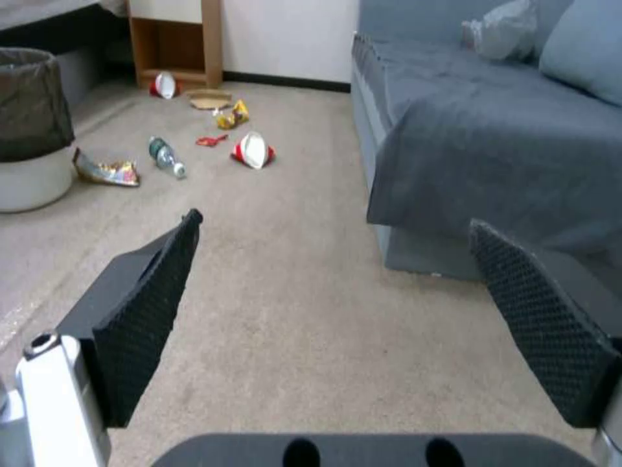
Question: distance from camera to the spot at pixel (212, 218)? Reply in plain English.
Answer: From the viewpoint of this photo, the spot at pixel (212, 218) is 32.6 inches away.

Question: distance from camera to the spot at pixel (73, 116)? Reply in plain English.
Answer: From the viewpoint of this photo, the spot at pixel (73, 116) is 51.2 inches away.

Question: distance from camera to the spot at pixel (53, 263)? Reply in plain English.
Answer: From the viewpoint of this photo, the spot at pixel (53, 263) is 25.9 inches away.

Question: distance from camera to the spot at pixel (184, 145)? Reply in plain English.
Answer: From the viewpoint of this photo, the spot at pixel (184, 145) is 46.0 inches away.

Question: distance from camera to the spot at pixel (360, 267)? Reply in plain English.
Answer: From the viewpoint of this photo, the spot at pixel (360, 267) is 28.3 inches away.

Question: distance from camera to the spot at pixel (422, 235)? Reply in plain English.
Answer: From the viewpoint of this photo, the spot at pixel (422, 235) is 25.4 inches away.

